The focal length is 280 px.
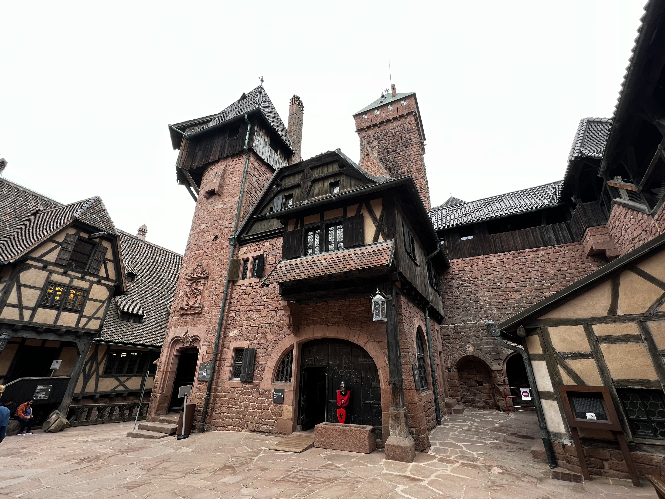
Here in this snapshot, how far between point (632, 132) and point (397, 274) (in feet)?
18.8

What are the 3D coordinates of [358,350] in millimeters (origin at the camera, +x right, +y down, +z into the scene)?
(715, 2802, 7903)

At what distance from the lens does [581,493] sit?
4089 mm

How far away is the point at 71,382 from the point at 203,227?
867 cm

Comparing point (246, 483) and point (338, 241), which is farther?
point (338, 241)

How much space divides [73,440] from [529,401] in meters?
16.0

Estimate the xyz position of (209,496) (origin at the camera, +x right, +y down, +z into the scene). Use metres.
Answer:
(-1.84, 3.67, 4.30)

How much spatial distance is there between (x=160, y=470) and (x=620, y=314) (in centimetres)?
899

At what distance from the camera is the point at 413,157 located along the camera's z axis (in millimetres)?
21104

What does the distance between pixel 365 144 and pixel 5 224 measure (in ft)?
71.5

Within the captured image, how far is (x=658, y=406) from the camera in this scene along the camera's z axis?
445cm

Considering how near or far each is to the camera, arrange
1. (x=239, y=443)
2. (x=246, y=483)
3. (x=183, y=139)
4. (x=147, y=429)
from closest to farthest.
(x=246, y=483) → (x=239, y=443) → (x=147, y=429) → (x=183, y=139)

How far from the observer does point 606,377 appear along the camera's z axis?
15.7 ft

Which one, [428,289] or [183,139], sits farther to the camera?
[183,139]

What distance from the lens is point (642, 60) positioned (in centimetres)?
437

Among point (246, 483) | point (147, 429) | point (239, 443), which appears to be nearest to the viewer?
point (246, 483)

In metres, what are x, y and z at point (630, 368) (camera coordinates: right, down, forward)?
(5.01, 2.00, 4.66)

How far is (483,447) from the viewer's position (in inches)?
257

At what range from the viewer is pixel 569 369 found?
16.7ft

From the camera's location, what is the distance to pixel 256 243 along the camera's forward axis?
1094 centimetres

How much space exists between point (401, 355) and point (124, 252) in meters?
20.2

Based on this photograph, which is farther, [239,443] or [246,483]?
[239,443]

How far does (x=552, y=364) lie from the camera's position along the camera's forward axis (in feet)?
17.2
